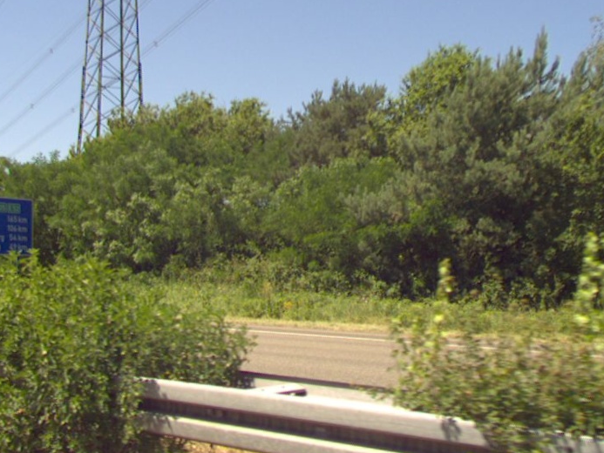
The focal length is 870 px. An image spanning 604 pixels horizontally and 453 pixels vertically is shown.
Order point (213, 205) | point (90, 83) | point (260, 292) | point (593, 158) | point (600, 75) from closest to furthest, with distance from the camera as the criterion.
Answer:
point (593, 158)
point (260, 292)
point (600, 75)
point (213, 205)
point (90, 83)

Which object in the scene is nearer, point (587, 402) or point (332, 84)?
point (587, 402)

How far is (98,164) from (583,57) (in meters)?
24.8

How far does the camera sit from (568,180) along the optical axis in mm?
27202

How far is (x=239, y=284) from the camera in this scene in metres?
34.3

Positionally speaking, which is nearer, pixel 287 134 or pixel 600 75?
pixel 600 75

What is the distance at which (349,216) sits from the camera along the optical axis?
106 feet

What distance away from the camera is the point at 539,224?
27429 mm

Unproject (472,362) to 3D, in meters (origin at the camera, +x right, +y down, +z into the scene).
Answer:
(0.81, 0.64, 4.26)

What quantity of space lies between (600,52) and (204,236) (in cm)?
1738

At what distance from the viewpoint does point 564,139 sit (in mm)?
26027

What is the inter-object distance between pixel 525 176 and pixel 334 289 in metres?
8.50

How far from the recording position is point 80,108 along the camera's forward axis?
222ft

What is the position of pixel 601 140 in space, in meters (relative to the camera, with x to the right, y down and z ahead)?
(8.36, -2.34, 25.54)

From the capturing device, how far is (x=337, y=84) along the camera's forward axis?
54004 millimetres

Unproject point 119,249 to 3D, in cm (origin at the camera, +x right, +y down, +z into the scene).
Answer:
(-820, 101, 3838)

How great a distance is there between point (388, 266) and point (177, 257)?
33.0ft

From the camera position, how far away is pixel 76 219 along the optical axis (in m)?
40.2

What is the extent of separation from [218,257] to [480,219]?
39.6 ft

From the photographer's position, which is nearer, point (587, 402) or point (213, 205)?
point (587, 402)

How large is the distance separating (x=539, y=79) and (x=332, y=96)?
83.9 ft

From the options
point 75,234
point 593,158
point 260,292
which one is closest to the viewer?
point 593,158

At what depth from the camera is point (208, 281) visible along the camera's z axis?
34398 millimetres
